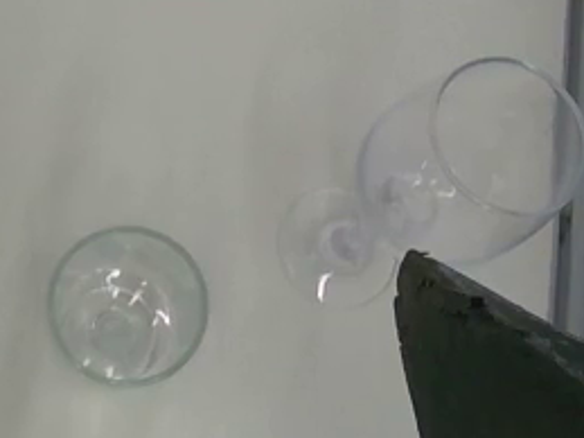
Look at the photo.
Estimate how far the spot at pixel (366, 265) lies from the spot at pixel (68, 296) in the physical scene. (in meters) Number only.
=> 0.170
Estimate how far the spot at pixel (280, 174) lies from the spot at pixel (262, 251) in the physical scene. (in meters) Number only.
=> 0.047
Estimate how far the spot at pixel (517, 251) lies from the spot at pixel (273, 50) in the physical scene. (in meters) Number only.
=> 0.188
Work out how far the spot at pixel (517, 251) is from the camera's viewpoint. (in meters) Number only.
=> 0.554
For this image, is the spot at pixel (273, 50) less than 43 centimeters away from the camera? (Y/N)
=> N
